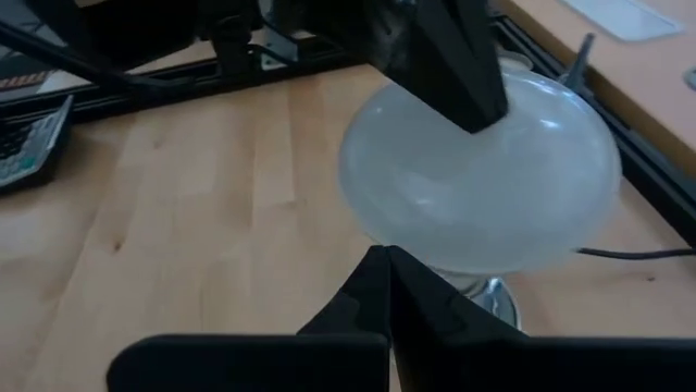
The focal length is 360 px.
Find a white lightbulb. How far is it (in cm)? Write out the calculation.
Pixel: (489, 200)
Opposite edges: (344, 192), (618, 156)
Size in pixels = sqrt((618 - 344)^2 + (192 - 156)^2) = 276 px
Real size: about 9.1 cm
Depth = focal length * real size / size in pixels = 360 * 9.1 / 276 = 11.9 cm
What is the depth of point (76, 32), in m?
0.104
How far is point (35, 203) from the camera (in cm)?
39.4
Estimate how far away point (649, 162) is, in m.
0.303
